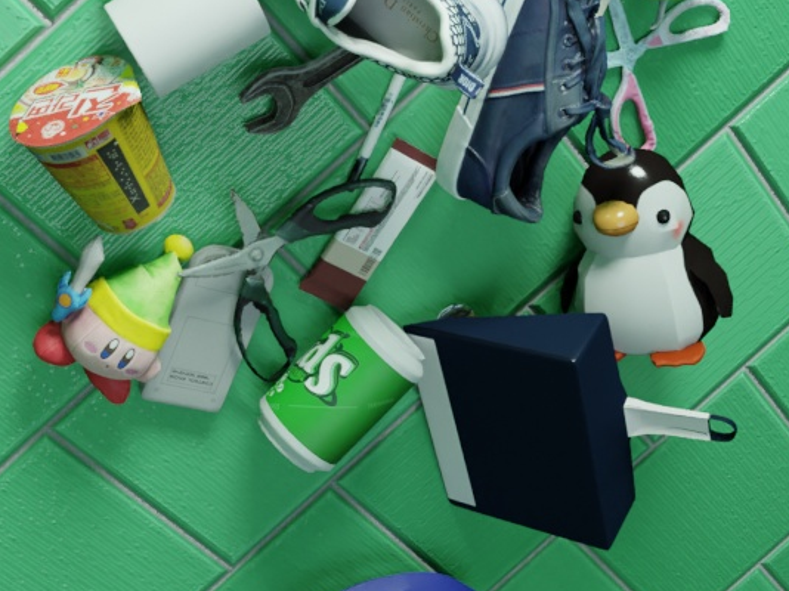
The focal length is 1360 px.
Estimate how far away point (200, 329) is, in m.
1.15
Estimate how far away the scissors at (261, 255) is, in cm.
114.2
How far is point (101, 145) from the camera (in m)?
0.97
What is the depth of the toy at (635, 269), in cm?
122.1
